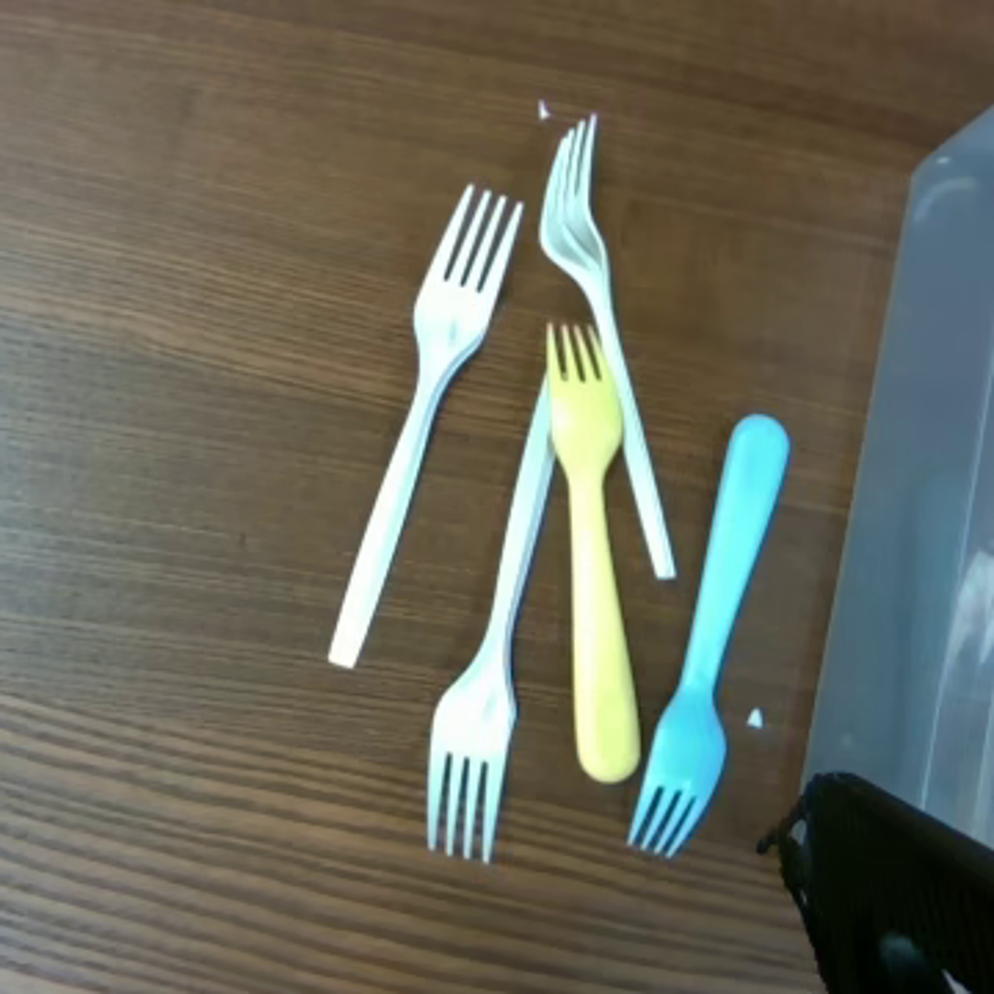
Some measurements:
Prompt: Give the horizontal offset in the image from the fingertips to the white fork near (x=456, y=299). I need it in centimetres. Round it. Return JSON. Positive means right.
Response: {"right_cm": 3}

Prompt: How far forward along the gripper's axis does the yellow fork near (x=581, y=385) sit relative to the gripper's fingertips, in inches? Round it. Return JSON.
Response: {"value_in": 9}

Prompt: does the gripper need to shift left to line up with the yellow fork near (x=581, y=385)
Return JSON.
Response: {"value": false}

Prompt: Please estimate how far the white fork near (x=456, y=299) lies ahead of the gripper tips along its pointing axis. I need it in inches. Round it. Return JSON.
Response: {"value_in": 10}

